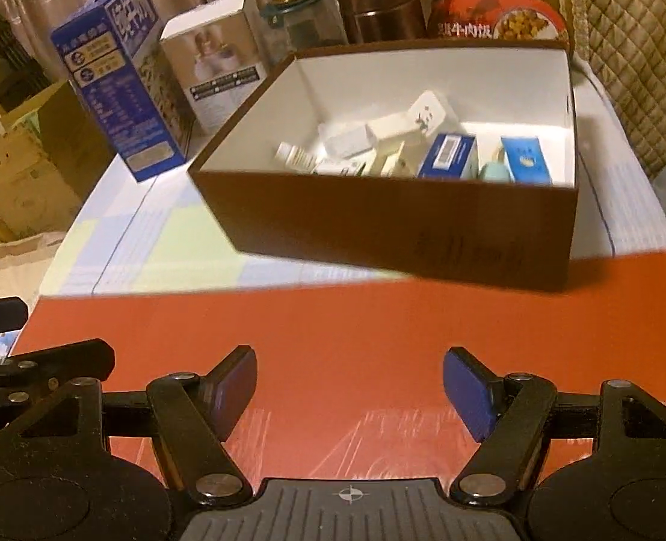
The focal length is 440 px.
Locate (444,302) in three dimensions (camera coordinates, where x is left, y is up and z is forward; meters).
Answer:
(-0.095, -0.028, 0.377)

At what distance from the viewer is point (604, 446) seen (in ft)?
0.199

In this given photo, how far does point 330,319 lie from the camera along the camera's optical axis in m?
0.399

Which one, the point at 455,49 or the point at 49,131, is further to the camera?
the point at 49,131

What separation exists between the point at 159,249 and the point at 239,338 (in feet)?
0.642

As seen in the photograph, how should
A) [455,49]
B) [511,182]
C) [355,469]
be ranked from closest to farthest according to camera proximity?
[511,182] < [355,469] < [455,49]

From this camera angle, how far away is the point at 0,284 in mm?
1110

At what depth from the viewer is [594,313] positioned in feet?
1.055

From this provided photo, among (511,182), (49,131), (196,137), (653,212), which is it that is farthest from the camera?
(49,131)

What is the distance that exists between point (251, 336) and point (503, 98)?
0.380 metres

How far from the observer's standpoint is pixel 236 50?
575mm

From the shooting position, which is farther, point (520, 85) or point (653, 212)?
point (520, 85)

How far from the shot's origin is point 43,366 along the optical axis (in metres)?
0.149

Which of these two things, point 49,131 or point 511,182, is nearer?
point 511,182

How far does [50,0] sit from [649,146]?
2.034 m

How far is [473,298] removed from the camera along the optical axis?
0.369 m

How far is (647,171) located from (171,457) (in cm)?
86.6

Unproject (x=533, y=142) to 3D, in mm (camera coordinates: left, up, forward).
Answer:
(-225, 143, 457)

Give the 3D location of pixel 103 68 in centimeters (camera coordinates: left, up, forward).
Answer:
(31.1, 26.5, 50.2)

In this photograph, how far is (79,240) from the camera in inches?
23.77

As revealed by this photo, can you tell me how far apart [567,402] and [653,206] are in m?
0.398

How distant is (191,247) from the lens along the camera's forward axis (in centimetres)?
51.7

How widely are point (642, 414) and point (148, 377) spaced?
16.72 inches
